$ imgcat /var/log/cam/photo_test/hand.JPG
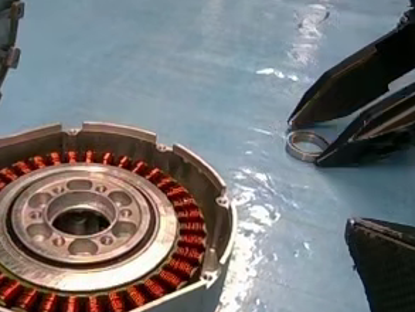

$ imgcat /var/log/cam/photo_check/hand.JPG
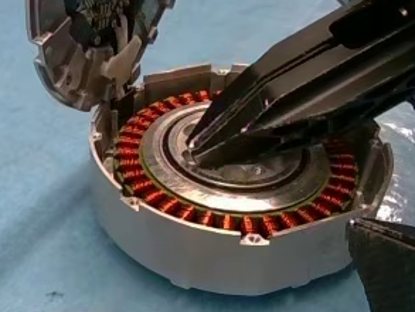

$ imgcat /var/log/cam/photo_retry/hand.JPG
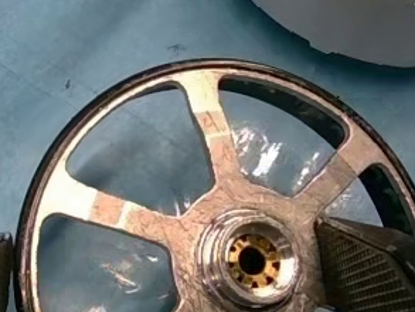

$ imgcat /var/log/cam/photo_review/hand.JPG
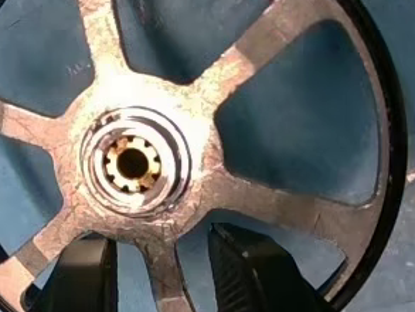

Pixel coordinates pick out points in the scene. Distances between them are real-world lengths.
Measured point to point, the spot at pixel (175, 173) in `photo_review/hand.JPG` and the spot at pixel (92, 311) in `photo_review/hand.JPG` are 34 millimeters apart.
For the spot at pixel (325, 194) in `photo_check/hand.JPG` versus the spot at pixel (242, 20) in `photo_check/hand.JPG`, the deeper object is the spot at pixel (242, 20) in `photo_check/hand.JPG`.
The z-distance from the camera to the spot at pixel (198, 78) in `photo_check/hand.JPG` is 217 millimeters.
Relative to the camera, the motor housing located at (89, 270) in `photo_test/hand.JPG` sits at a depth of 152 millimeters.
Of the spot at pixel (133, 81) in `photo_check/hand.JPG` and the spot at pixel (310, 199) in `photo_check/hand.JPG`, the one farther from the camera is the spot at pixel (133, 81) in `photo_check/hand.JPG`.
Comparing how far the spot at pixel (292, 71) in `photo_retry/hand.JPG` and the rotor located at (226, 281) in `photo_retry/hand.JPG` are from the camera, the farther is the spot at pixel (292, 71) in `photo_retry/hand.JPG`.
